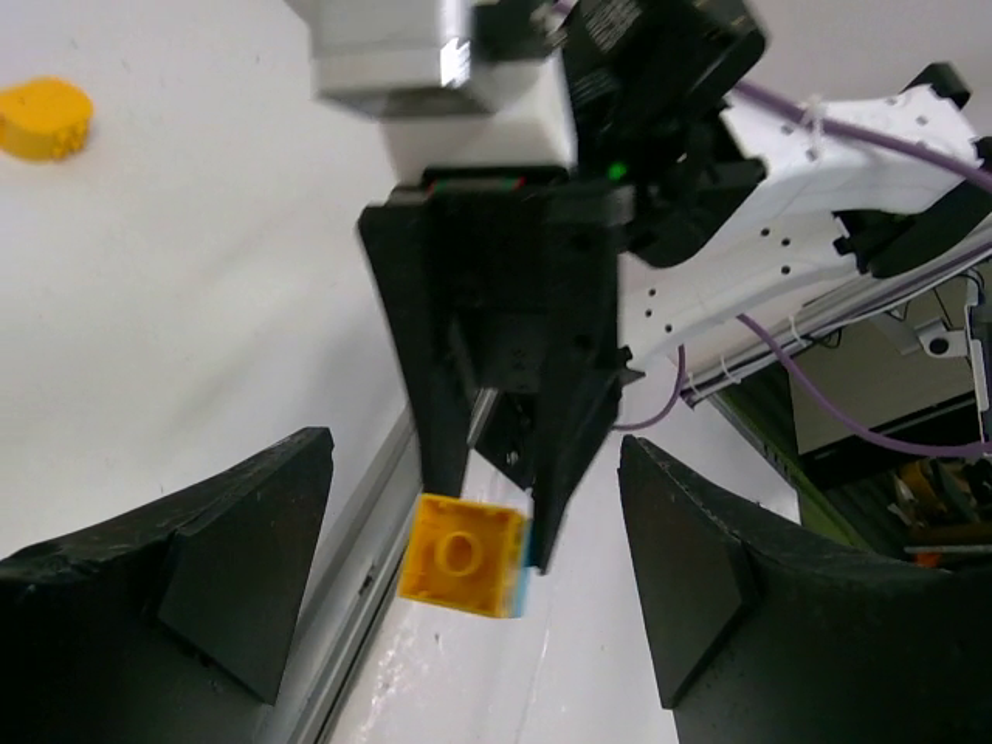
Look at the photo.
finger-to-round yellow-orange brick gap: 17.6 inches
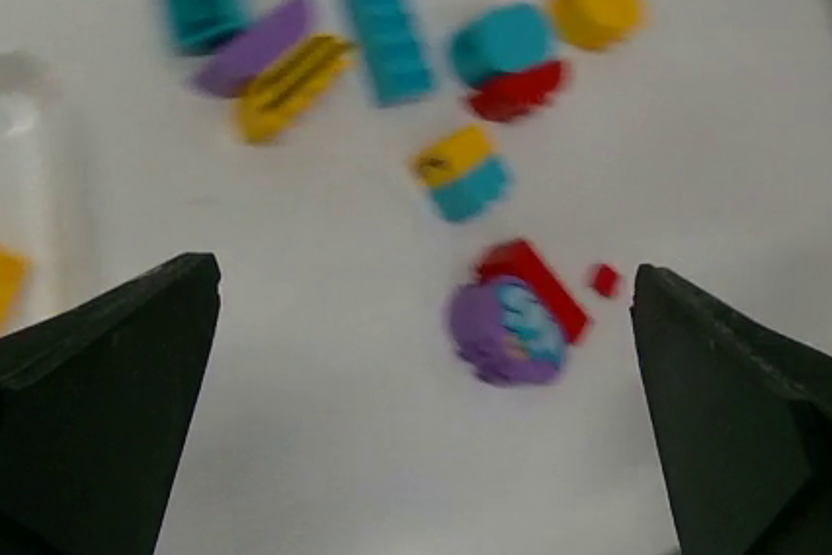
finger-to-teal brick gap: 10.7 inches
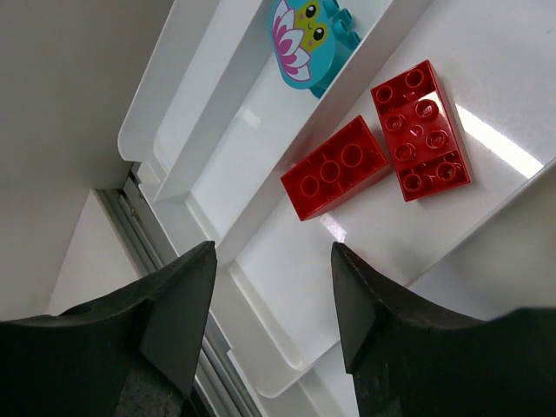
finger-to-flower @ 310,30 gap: 4.9 inches
